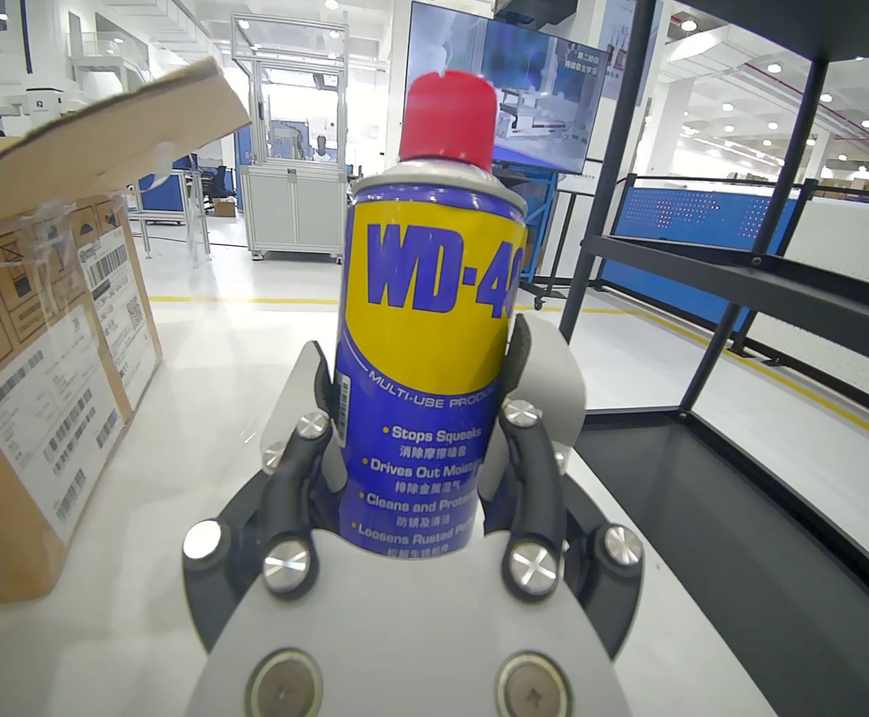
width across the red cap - 2.7 cm.
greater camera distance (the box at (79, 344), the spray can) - The box.
